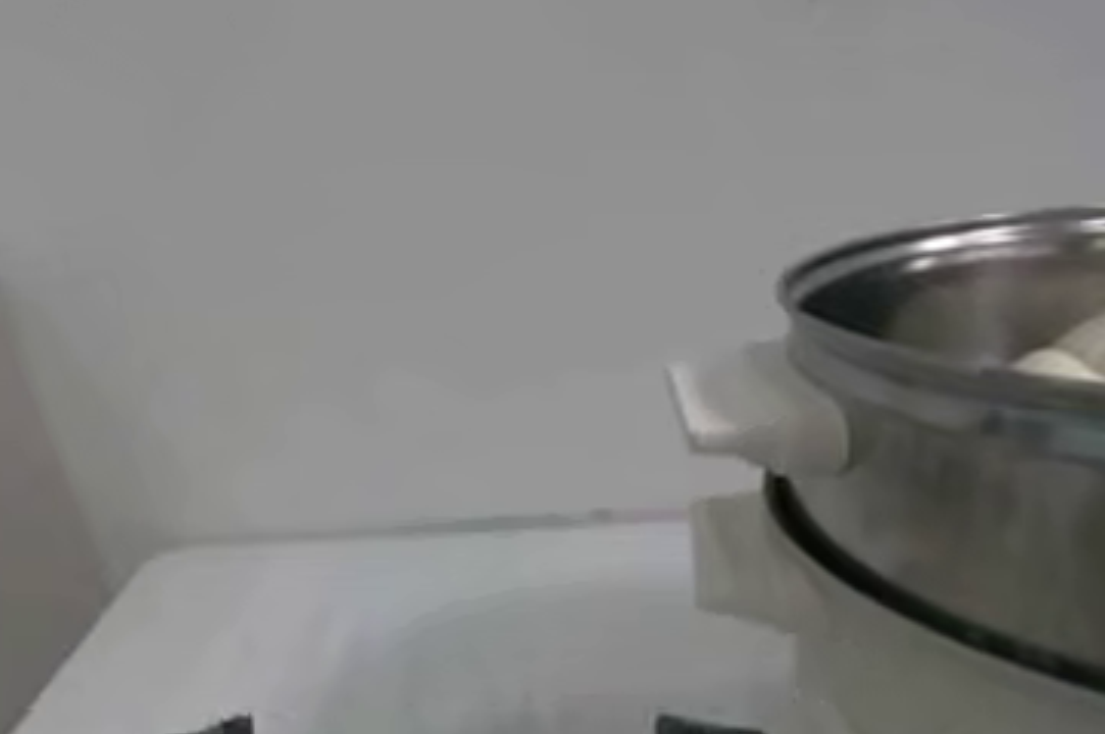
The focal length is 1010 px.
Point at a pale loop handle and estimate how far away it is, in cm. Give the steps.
Pixel: (757, 417)
Edges: (687, 438), (832, 397)
Apparent size = √((832 − 687)² + (438 − 397)²) = 151 px
Real size ≈ 4.2 cm
Distance = focal length × real size / apparent size = 1010 × 4.2 / 151 = 28.1 cm
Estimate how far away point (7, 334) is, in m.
0.709
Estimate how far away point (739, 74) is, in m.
0.593
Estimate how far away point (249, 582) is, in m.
0.680
